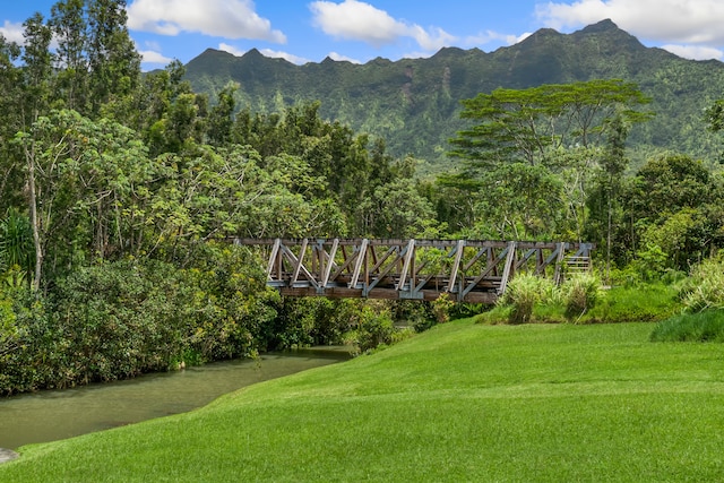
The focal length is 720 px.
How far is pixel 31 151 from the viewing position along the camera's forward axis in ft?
73.6

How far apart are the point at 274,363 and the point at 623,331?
14.4 meters

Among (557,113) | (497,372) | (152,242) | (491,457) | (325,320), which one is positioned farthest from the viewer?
(557,113)

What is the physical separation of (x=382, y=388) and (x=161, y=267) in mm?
14037

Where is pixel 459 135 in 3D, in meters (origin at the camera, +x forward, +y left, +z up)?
(55.62, -7.52, 8.17)

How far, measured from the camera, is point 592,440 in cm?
745

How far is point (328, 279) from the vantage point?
95.6ft

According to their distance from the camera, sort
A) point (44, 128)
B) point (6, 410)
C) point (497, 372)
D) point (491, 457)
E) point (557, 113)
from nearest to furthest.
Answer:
point (491, 457) → point (497, 372) → point (6, 410) → point (44, 128) → point (557, 113)

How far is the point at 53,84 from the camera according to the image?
37000 mm

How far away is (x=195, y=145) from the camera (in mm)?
33406

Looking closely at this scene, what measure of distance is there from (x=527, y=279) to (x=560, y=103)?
33.5 metres

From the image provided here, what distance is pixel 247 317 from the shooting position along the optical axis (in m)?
27.6

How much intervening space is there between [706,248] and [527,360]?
18.7 m

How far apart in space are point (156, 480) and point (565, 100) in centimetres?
4587

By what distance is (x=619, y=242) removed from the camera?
35906 millimetres

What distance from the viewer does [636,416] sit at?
26.4 feet

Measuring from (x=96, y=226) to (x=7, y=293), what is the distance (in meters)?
6.49

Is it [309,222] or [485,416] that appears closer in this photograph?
[485,416]

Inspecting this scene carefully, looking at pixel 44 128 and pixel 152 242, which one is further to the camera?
pixel 152 242

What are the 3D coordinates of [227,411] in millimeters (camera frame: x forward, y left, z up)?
(11383, 2107, -2667)

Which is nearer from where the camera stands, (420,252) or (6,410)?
(6,410)

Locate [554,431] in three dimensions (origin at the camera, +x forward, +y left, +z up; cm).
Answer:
(789, -210, -207)

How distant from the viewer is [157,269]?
2386 cm
